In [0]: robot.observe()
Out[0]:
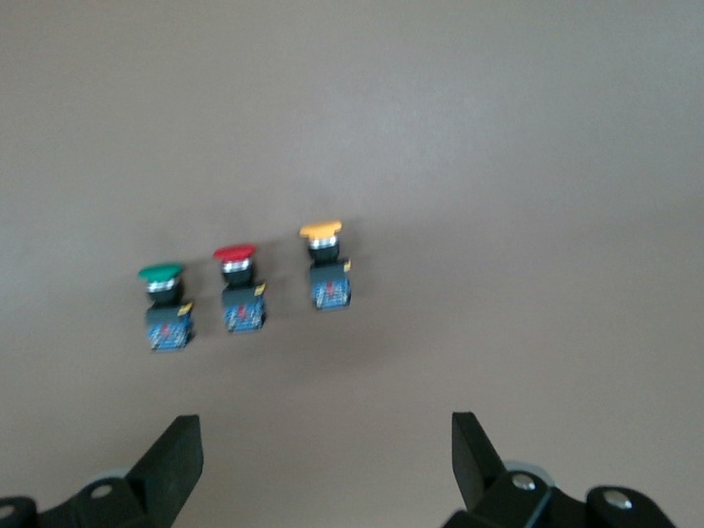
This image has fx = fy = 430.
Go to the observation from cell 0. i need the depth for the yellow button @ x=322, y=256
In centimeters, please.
39.7 cm.
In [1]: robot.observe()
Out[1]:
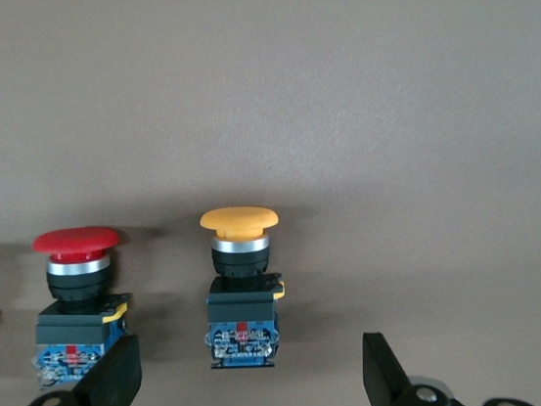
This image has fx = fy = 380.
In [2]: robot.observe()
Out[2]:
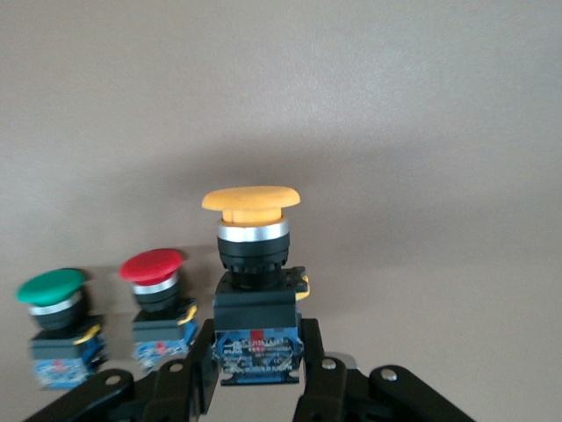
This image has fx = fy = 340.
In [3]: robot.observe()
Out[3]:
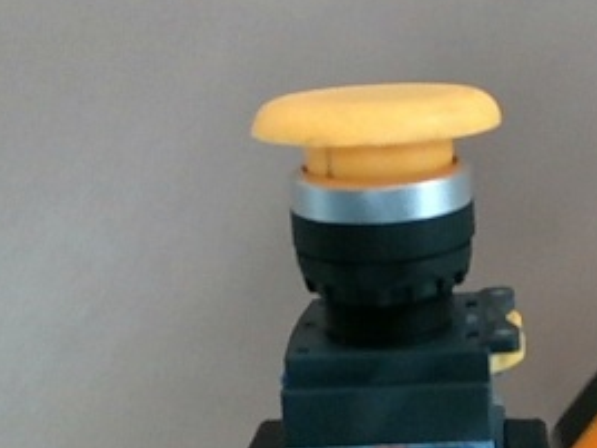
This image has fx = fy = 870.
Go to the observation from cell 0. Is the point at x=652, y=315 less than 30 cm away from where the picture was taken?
No.
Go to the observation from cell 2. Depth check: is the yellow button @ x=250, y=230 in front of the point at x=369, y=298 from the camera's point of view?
Yes.
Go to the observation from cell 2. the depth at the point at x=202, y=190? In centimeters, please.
22.9 cm.
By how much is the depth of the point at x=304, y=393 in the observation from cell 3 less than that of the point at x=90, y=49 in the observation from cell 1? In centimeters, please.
6.2 cm.
